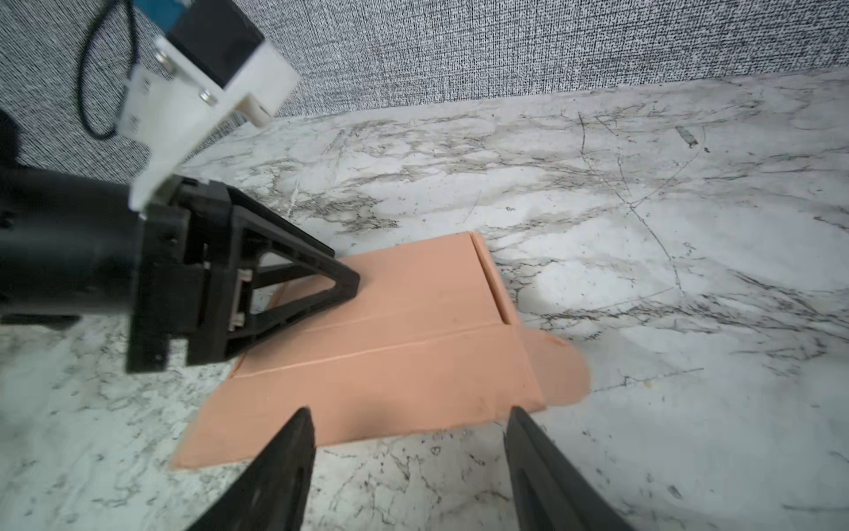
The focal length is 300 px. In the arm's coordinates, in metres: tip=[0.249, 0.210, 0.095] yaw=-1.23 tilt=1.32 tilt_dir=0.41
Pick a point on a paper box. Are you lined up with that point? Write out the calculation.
Paper box: at (414, 350)
Spot straight below the gripper: (453, 498)
Offset right in the picture ≈ -0.007 m
Offset up in the picture ≈ 0.043 m
Picture right, in the arm's axes = (cos(yaw), sin(yaw)) = (cos(-1.23), sin(-1.23)) = (0.334, -0.942)
Picture up, in the arm's axes = (-sin(yaw), cos(yaw)) = (0.942, 0.334)
Move = offset right × picture right + offset up × picture up = -0.007 × (0.334, -0.942) + 0.043 × (0.942, 0.334) = (0.038, 0.021) m
Goal = tip + move = (0.249, 0.210) + (0.038, 0.021) = (0.287, 0.231) m
Length of the move = √(0.038² + 0.021²) = 0.043 m
Lined up (within 0.02 m)? 0.043 ≥ 0.02, so no
